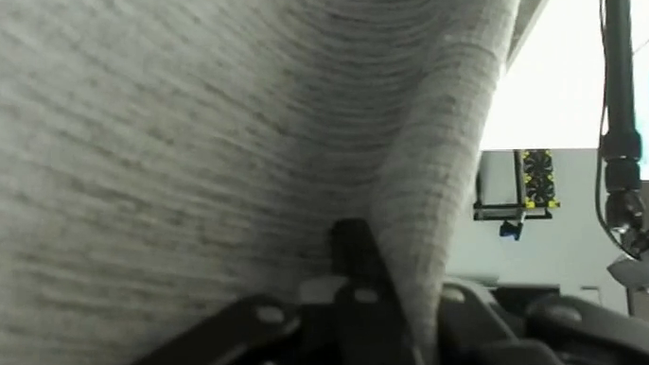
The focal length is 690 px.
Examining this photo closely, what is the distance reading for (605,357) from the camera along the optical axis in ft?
0.387

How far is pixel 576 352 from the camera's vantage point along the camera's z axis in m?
0.121

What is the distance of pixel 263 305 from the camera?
0.396 feet

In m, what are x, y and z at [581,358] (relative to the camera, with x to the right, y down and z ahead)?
(0.042, 0.029, 0.121)

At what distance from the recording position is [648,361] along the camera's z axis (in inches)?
4.48

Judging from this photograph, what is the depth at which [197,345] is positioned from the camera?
0.109 meters

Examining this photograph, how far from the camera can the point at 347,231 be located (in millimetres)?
160

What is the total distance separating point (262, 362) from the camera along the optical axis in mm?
116

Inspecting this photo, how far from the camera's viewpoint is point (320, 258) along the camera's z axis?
0.560 feet

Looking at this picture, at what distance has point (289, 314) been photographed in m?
0.123
